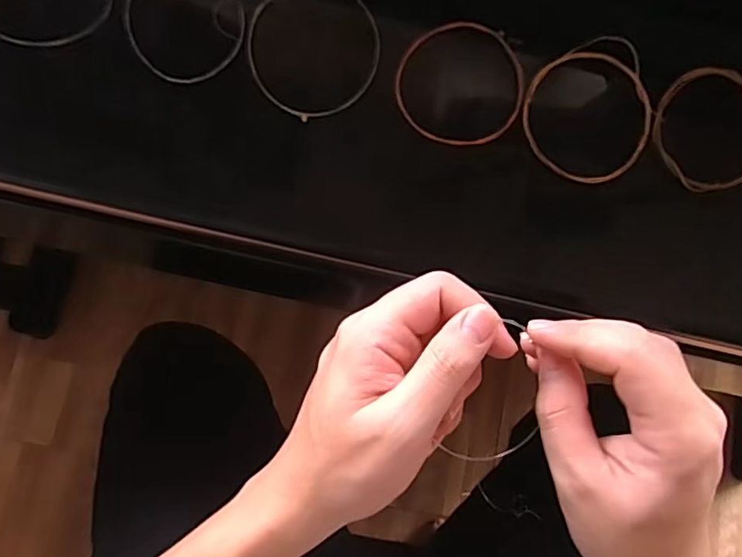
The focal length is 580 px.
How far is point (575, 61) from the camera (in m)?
0.334
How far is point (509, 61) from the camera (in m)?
0.334
